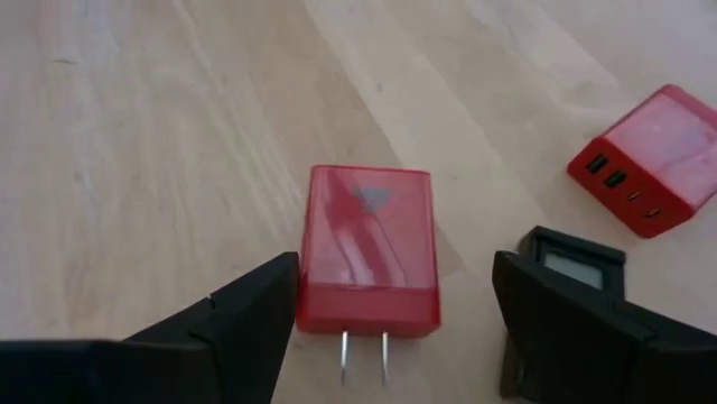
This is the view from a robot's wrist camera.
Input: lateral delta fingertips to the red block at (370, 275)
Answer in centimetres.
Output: left by 0.7
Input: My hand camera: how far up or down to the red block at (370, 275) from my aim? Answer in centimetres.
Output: down by 0.6
